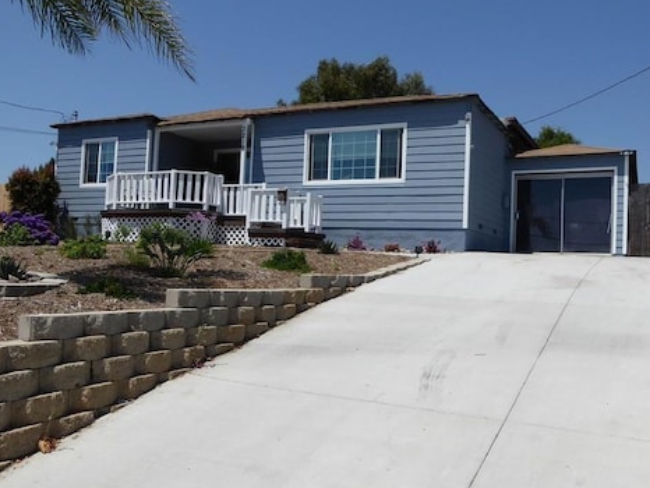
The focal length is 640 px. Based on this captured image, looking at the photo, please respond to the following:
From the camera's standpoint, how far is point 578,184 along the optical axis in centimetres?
1670

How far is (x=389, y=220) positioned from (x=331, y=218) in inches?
59.5

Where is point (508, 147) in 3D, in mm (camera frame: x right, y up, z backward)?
(5075, 2681, -17764)

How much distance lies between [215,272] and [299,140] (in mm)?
8517

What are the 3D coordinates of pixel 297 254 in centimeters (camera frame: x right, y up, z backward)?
(-41, -16, -978)

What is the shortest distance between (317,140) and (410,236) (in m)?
3.52

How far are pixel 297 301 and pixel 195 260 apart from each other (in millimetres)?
1429

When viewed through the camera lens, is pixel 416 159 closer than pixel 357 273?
No

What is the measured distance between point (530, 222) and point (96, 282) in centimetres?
1356

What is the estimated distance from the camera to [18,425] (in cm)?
428

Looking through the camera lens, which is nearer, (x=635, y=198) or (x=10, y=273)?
(x=10, y=273)

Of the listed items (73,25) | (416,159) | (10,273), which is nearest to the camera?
(10,273)

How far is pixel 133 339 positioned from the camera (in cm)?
529

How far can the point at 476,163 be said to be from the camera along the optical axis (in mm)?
14774

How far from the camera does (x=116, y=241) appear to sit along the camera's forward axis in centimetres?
1220

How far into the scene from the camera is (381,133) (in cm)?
1534

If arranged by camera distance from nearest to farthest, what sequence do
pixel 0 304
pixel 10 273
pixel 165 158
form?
pixel 0 304 → pixel 10 273 → pixel 165 158

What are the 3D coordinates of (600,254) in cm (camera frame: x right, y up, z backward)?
(694, -26, -1616)

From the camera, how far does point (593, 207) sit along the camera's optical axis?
16521mm

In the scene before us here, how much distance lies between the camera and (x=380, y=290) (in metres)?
9.05

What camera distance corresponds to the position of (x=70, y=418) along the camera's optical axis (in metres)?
4.62

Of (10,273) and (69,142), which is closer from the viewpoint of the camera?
(10,273)

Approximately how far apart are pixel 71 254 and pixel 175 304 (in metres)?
3.36
